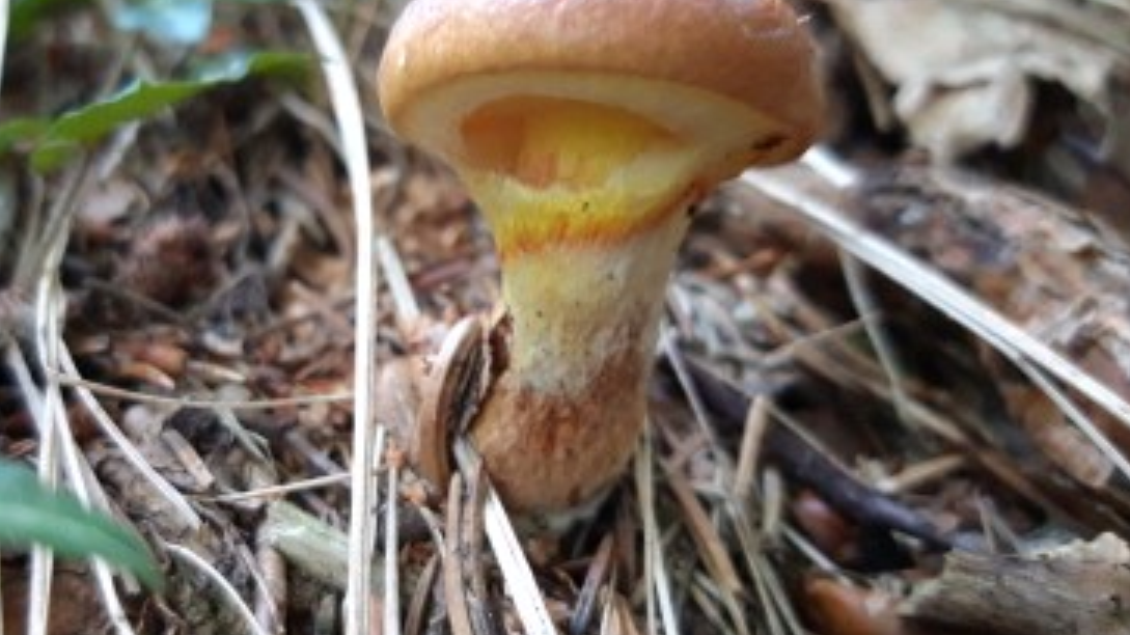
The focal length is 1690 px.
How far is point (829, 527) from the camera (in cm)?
21.8
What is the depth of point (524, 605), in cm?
19.0
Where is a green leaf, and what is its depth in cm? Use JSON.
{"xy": [135, 107], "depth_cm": 22.9}
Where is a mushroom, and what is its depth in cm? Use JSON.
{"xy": [593, 169], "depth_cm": 18.5}
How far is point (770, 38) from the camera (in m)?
0.17
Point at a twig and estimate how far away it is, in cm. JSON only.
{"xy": [817, 465], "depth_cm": 22.4}
